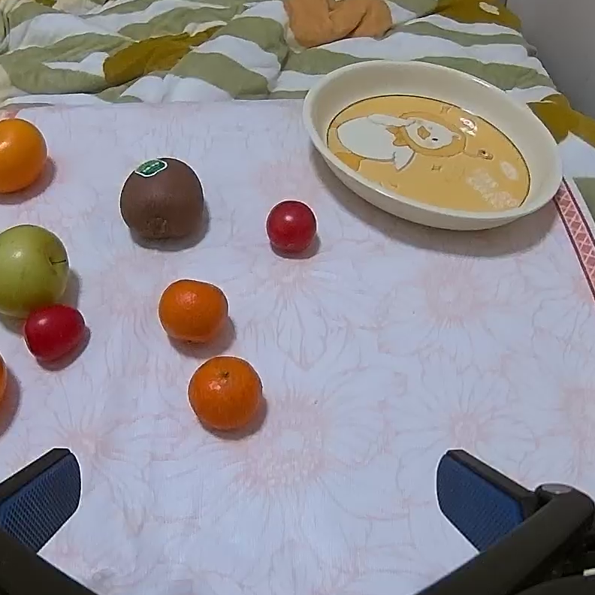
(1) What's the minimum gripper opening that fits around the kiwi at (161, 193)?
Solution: About 0.052 m across.
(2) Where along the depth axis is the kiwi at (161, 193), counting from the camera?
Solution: Its depth is about 0.333 m.
